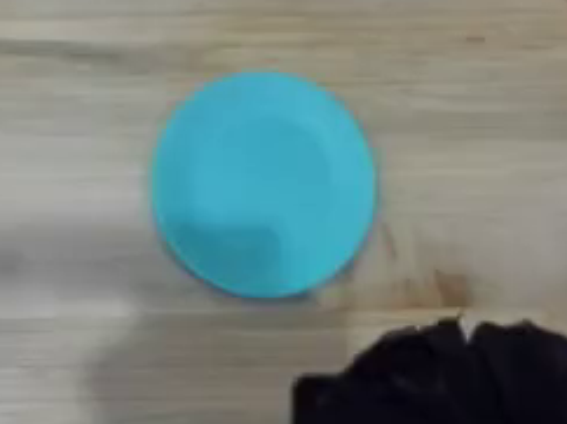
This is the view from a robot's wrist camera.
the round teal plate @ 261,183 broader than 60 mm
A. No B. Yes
B. Yes
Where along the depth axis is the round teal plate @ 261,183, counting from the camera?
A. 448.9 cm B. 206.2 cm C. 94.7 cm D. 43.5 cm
D. 43.5 cm
